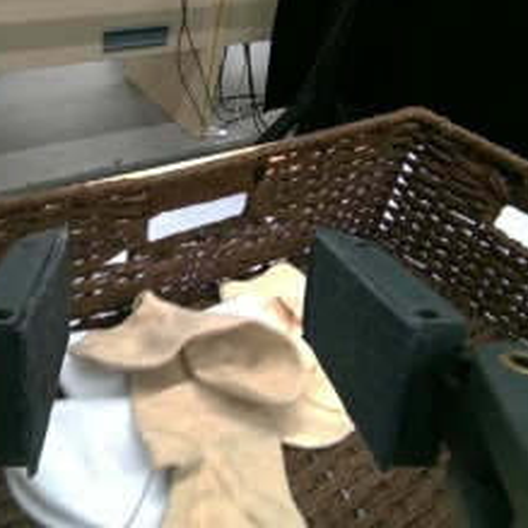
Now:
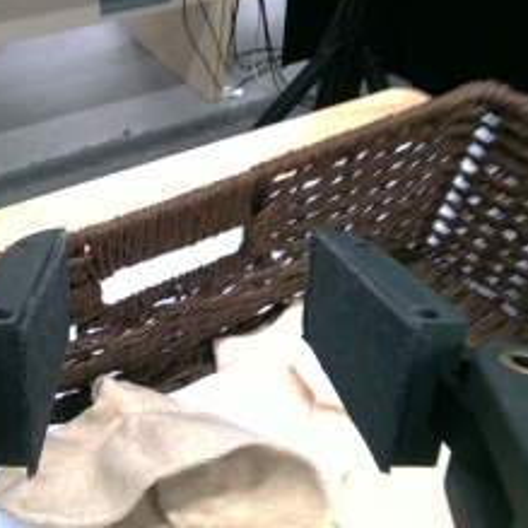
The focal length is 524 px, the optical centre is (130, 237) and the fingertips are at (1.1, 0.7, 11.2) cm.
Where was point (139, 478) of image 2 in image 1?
[177, 341]
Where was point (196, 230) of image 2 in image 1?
[216, 189]
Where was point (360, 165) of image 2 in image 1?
[330, 157]
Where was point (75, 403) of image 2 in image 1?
[117, 319]
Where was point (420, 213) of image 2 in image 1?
[373, 203]
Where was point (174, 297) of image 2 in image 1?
[195, 241]
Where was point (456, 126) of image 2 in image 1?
[398, 137]
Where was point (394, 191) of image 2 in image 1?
[353, 182]
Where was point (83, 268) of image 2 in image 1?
[140, 205]
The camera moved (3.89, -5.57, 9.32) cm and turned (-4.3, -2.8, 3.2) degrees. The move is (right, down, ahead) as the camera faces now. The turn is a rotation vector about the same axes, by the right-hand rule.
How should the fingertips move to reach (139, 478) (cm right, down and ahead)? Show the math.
In image 1: (177, 341)
Lens distortion: small
With the camera's turn undone = (177, 341) rotated by (4.3, 2.8, -3.2) degrees = (207, 298)
Disparity in y = 298 - 478 = -180 px
Pixels from centre = 298 - 237 = 61 px
Depth = (focal length · move down - pixels from centre · move ahead) / disparity = (524 · (-5.57) - 61 · 9.32) / (-180) = (-2918.68 - 568.52) / (-180) = -3487.2 / (-180) = 19.4 cm
Right of the camera = (x - centre x) · depth / focal length = (139 - 130) · 19.4 / 524 = 0.3 cm
Down from the camera = (y - centre y) · depth / focal length = (478 - 237) · 19.4 / 524 = 8.9 cm
Offset = (right, down, depth) - fingertips = (0.3, 8.9, 19.4) - (1.1, 0.7, 11.2) = (-0.8, 8.2, 8.2) cm
Would closing now pinch that exact spot? no
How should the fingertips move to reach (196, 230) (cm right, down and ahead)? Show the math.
In image 1: (216, 189)
Lens distortion: small
With the camera's turn undone = (216, 189) rotated by (4.3, 2.8, -3.2) degrees = (240, 143)
Disparity in y = 143 - 230 = -87 px
Pixels from centre = 143 - 237 = -94 px
Depth = (focal length · move down - pixels from centre · move ahead) / disparity = (524 · (-5.57) - (-94) · 9.32) / (-87) = (-2918.68 - (-876.08)) / (-87) = -2042.6 / (-87) = 23.5 cm
Right of the camera = (x - centre x) · depth / focal length = (196 - 130) · 23.5 / 524 = 3.0 cm
Down from the camera = (y - centre y) · depth / focal length = (230 - 237) · 23.5 / 524 = -0.3 cm
Offset = (right, down, depth) - fingertips = (3.0, -0.3, 23.5) - (1.1, 0.7, 11.2) = (1.9, -1.0, 12.3) cm
Would closing now pinch that exact spot? no
